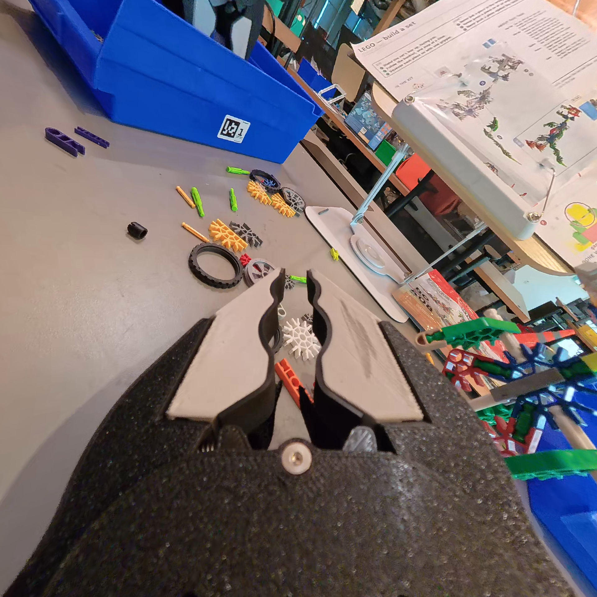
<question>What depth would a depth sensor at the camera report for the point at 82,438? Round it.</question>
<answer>11 centimetres</answer>
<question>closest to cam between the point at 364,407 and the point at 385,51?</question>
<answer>the point at 364,407</answer>
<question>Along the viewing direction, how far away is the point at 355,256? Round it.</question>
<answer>39 centimetres</answer>
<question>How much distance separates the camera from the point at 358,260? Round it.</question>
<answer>38 centimetres</answer>
